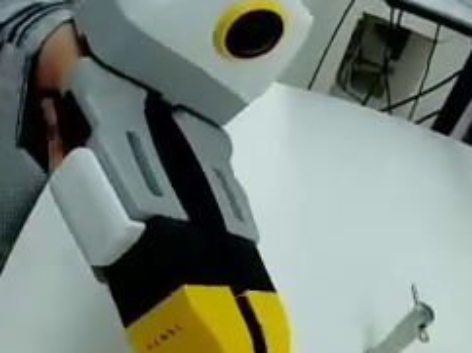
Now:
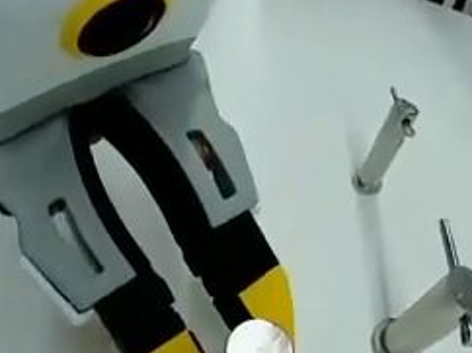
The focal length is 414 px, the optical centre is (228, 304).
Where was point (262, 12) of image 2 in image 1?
[289, 152]
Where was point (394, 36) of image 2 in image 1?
[410, 183]
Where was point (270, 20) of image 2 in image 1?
[296, 163]
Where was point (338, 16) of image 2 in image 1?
[359, 159]
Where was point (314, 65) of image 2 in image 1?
[336, 223]
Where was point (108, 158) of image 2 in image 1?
hidden
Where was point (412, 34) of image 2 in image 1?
[426, 179]
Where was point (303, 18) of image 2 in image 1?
[327, 162]
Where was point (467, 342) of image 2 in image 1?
out of view
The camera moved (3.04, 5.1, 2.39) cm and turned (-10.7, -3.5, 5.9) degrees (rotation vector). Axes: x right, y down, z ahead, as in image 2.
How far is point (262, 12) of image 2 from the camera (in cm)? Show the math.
In image 1: (289, 152)
Lens distortion: too large to triangulate
Depth by eye ~ 31.2 cm
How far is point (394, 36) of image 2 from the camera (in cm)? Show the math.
In image 1: (410, 183)
Lens distortion: too large to triangulate
Depth by eye ~ 32.3 cm
